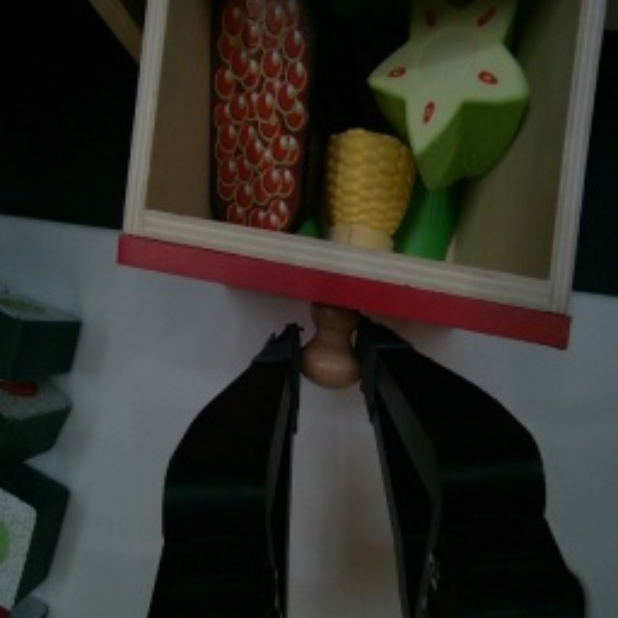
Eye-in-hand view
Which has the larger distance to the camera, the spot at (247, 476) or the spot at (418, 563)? The spot at (418, 563)
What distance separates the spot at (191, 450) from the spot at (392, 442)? 0.064 m
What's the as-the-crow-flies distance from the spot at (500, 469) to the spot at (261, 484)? 0.046 m
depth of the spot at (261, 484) 0.073 m
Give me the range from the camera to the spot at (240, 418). 0.088 m
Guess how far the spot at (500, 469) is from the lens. 0.072 m
